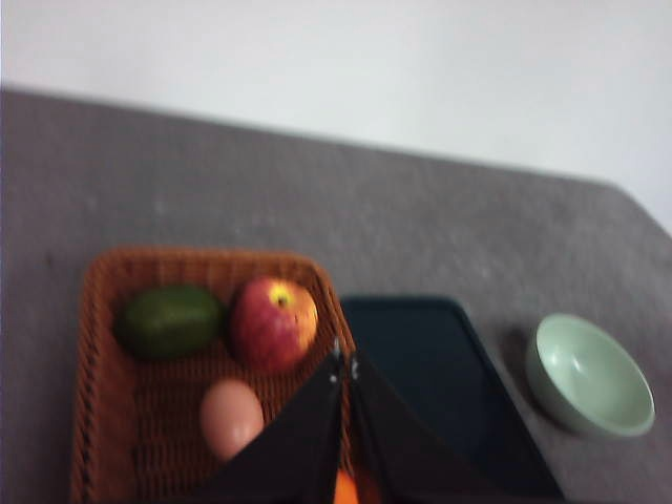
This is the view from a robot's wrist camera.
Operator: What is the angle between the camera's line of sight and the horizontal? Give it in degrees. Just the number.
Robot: 39
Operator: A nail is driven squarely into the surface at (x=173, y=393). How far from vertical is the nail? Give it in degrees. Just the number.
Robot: 2
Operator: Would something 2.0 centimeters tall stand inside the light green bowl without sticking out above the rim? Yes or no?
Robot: Yes.
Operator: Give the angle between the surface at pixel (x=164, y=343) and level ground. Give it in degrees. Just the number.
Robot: 71
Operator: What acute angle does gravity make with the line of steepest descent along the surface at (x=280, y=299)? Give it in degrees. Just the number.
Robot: 80
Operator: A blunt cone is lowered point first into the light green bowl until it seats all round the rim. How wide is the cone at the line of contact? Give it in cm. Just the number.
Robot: 13.4
